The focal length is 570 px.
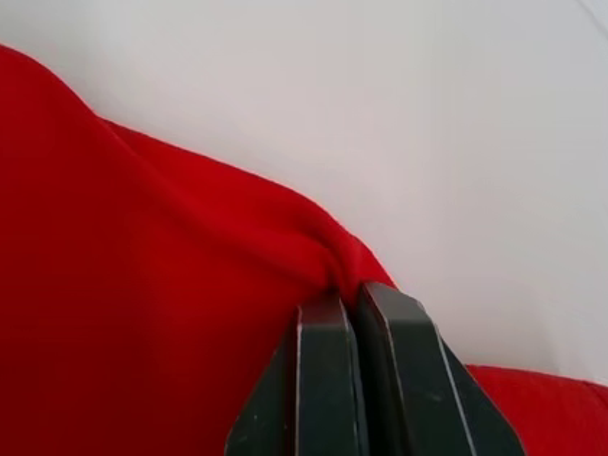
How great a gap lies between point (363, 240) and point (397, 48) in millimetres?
54

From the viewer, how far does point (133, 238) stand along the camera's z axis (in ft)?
0.31

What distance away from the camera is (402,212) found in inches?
4.50

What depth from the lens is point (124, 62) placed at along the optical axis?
0.10m

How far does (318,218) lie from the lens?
100mm

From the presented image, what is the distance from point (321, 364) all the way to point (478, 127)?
87 millimetres

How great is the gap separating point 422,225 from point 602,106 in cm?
7.5

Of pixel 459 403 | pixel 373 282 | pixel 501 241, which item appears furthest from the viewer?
pixel 501 241

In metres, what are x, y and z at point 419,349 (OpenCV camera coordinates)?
(0.014, 0.015, 0.068)

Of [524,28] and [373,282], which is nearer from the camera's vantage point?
[373,282]

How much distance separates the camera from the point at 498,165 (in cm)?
13.3

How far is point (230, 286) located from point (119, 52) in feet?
0.16

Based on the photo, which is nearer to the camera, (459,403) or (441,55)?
(459,403)

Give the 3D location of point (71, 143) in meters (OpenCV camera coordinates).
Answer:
(-0.040, -0.014, 0.099)

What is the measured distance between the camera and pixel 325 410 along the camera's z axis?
61 millimetres

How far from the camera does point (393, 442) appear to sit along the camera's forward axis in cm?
6.0

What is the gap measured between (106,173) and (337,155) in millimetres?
43

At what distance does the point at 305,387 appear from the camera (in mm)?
64

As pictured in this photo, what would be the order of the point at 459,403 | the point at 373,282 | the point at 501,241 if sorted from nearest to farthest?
1. the point at 459,403
2. the point at 373,282
3. the point at 501,241

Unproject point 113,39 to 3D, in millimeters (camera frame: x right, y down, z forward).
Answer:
(-35, -35, 107)

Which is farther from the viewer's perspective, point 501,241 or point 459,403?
point 501,241

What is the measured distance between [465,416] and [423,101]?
0.09 m

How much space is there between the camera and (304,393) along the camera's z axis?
63 mm
